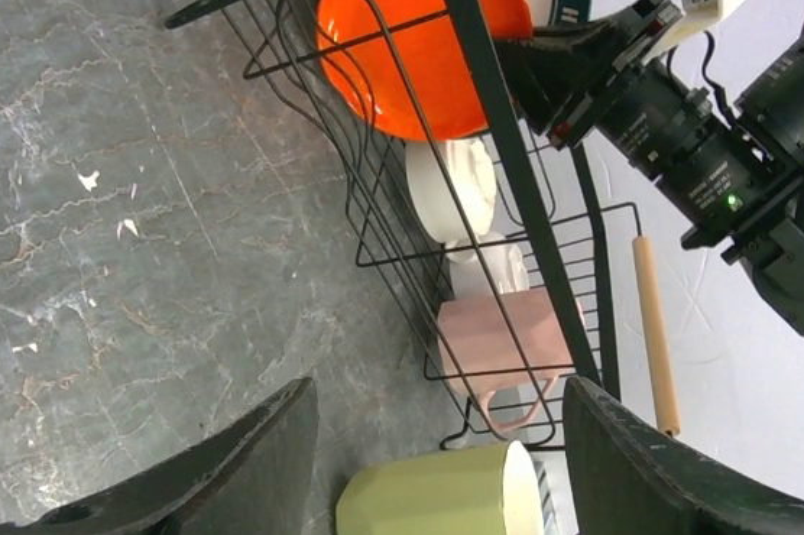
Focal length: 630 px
Given the orange plate located at <440, 80>, is the pink mug located at <475, 328> down or up from it in the picture?
A) up B) down
B) down
In the camera image, which side of the hand is the pink mug located at <475, 328> on: right or left?
A) left B) right
B) right
